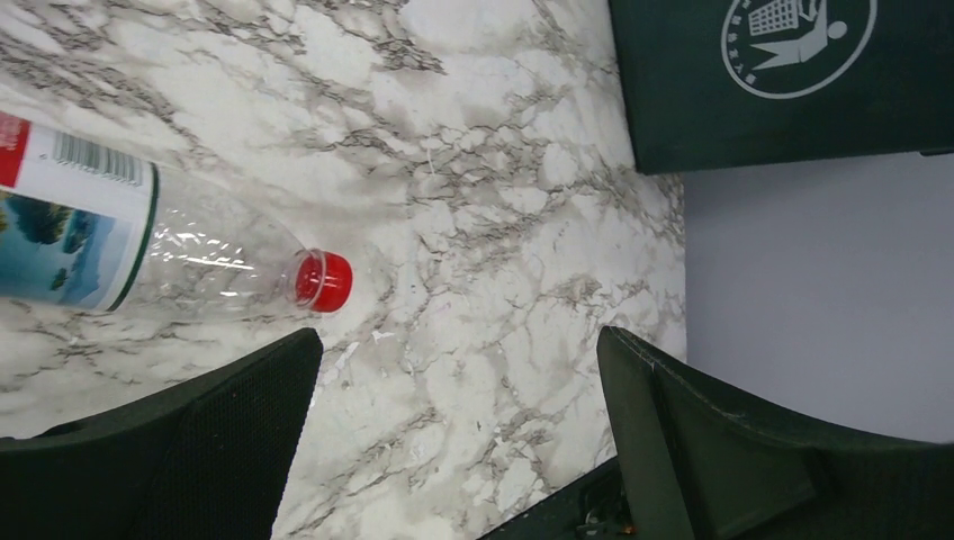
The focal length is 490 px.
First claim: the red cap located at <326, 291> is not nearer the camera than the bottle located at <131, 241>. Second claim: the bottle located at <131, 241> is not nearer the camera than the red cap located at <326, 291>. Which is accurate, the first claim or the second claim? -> the first claim
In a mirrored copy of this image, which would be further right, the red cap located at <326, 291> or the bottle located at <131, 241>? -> the bottle
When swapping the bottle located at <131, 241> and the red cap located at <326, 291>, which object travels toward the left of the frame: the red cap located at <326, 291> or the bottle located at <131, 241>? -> the red cap
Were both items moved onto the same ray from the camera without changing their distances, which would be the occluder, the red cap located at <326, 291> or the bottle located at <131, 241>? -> the bottle
